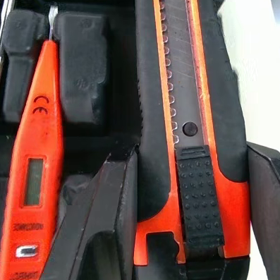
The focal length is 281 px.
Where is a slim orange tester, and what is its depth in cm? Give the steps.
Position in the image: (32, 180)
Edges: (13, 154), (61, 161)
Apparent size = sqrt((61 - 13)^2 + (161 - 154)^2) = 49 px
Actual size: about 1.7 cm
Distance from the camera = focal length * actual size / apparent size = 281 * 1.7 / 49 = 9.7 cm
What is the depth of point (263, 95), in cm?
14.9
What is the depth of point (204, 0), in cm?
11.5
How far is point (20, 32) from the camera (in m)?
0.113
